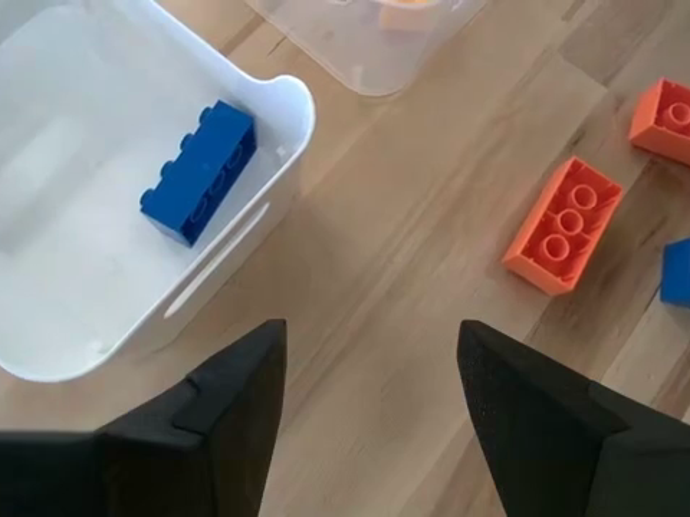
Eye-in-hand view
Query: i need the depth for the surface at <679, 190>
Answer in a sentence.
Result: The scene depth at the surface at <679, 190> is 26.7 centimetres.
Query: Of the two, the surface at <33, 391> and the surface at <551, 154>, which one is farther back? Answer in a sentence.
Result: Measured from the camera, the farther of the surface at <33, 391> and the surface at <551, 154> is the surface at <551, 154>.
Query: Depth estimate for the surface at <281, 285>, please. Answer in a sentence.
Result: From the lens, the surface at <281, 285> is about 23.5 centimetres away.
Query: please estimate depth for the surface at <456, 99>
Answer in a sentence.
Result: Seen from the camera, the surface at <456, 99> lies at a depth of 26.7 centimetres.
